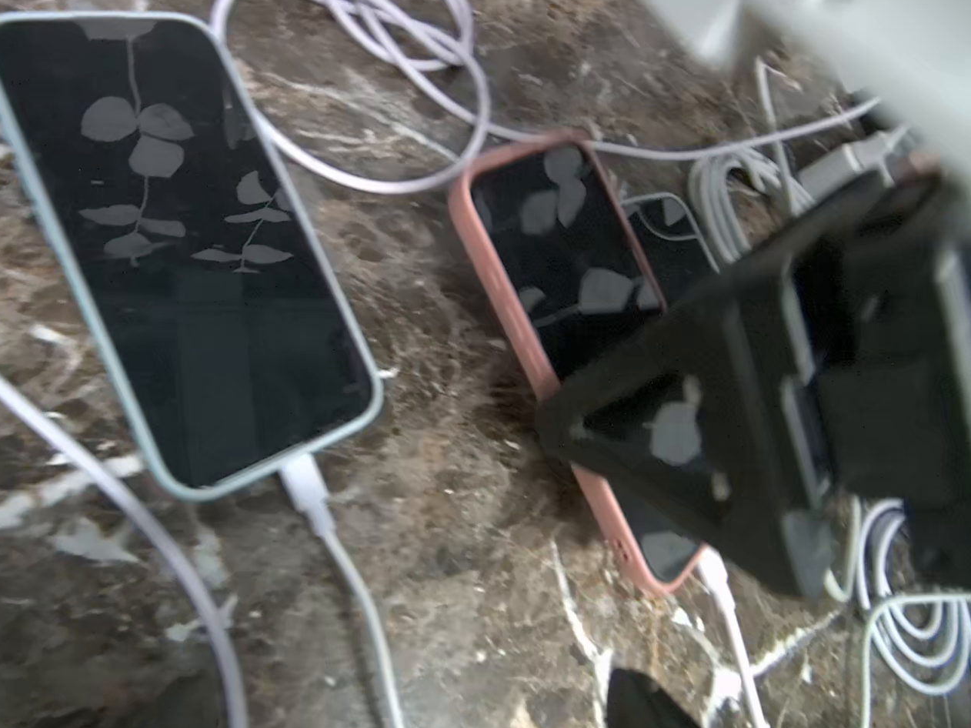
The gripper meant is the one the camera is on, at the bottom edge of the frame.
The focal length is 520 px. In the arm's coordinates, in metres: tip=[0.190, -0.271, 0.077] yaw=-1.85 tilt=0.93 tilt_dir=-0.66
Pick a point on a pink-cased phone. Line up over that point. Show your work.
Pink-cased phone: at (523, 337)
Where the gripper would land: (308, 667)
Offset right in the image ≈ 0.055 m
Offset up in the image ≈ 0.095 m
Image right, in the arm's axes = (cos(yaw), sin(yaw)) = (cos(-1.85), sin(-1.85)) = (-0.276, -0.961)
Image up, in the arm's axes = (-sin(yaw), cos(yaw)) = (0.961, -0.276)
Move = offset right × image right + offset up × image up = 0.055 × (-0.276, -0.961) + 0.095 × (0.961, -0.276) = (0.076, -0.079) m
Target = tip + move = (0.190, -0.271) + (0.076, -0.079) = (0.266, -0.350) m
Length of the move = √(0.076² + (-0.079)²) = 0.110 m
Lined up to begin with (within 0.02 m)? 0.110 ≥ 0.02, so no
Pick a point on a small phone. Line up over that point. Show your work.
Small phone: at (179, 235)
Where the gripper would land: (308, 667)
Offset right in the image ≈ -0.052 m
Offset up in the image ≈ 0.116 m
Image right, in the arm's axes = (cos(yaw), sin(yaw)) = (cos(-1.85), sin(-1.85)) = (-0.276, -0.961)
Image up, in the arm's axes = (-sin(yaw), cos(yaw)) = (0.961, -0.276)
Move = offset right × image right + offset up × image up = -0.052 × (-0.276, -0.961) + 0.116 × (0.961, -0.276) = (0.126, 0.018) m
Target = tip + move = (0.190, -0.271) + (0.126, 0.018) = (0.316, -0.253) m
Length of the move = √(0.126² + 0.018²) = 0.127 m
Lined up to begin with (within 0.02 m)? 0.127 ≥ 0.02, so no
